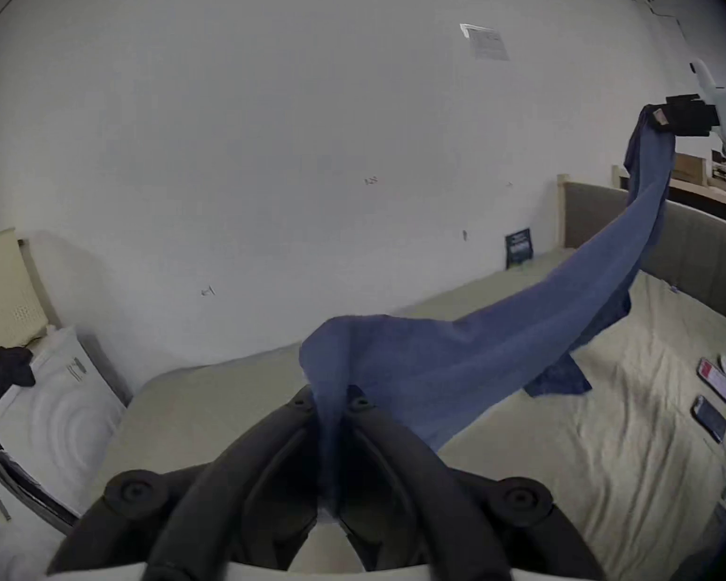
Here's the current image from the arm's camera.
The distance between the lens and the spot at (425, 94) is seven hundred fifty-two millimetres.
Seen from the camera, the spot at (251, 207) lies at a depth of seven hundred fifty-five millimetres.
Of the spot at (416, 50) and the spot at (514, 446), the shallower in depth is the spot at (514, 446).
